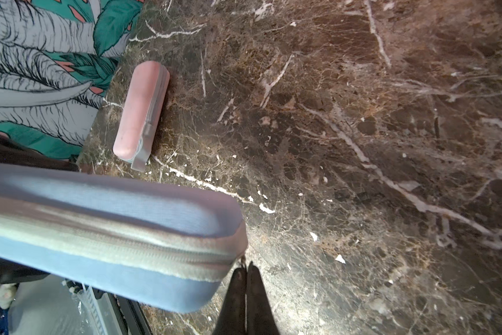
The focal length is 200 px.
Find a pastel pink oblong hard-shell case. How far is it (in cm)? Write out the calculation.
Position in the image: (151, 76)
Edge pixels: (128, 161), (155, 61)
Apparent size = √((155 − 128)² + (161 − 61)²) = 104 px
Real size ≈ 17.2 cm
Depth = focal length × real size ÷ apparent size = 200 × 17.2 ÷ 104 = 33.1 cm
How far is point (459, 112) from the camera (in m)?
0.157
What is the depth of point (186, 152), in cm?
32.0
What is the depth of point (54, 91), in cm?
49.4
